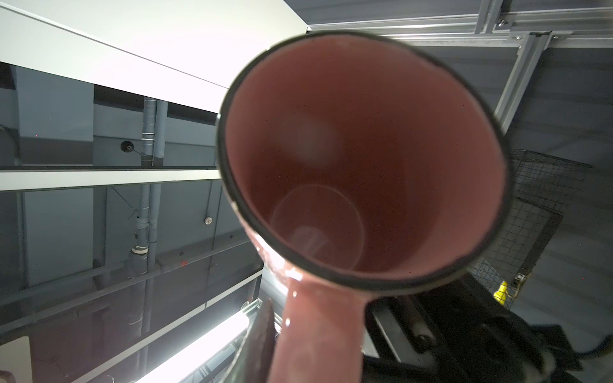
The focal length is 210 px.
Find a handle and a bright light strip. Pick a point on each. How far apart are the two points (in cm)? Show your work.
Handle: pixel (318, 353), depth ≈ 5.1 cm
Bright light strip: pixel (192, 356), depth ≈ 68.1 cm
Gap in the image plane ≈ 57.5 cm
Depth gap = 68.1 - 5.1 = 63.0 cm
Straight-line distance = √(gap in the image plane² + depth gap²) = √(57.5² + 63.0²) = 85.3 cm
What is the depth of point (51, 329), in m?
1.64
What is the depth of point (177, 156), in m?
2.09
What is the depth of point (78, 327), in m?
1.79
